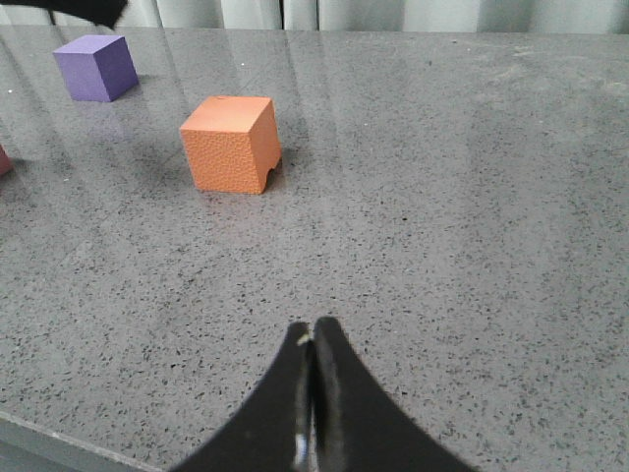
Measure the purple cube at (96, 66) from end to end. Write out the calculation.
Real size ≈ 9.1 cm
Endpoints: (84, 35), (111, 101)
Size in pixels = sqrt((111 - 84)^2 + (101 - 35)^2) = 71 px
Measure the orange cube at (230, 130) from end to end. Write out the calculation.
Real size ≈ 8.2 cm
Endpoints: (230, 96), (230, 191)
Size in pixels = 191 - 96 = 95 px
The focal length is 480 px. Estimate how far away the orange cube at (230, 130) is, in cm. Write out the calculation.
Distance = focal length * real size / size in pixels = 480 * 8.2 / 95 = 41.4 cm
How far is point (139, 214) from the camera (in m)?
0.402
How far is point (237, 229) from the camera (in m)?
0.375
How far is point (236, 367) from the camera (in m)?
0.276
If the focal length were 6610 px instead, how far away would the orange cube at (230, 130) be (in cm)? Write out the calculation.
Distance = focal length * real size / size in pixels = 6610 * 8.2 / 95 = 570.5 cm
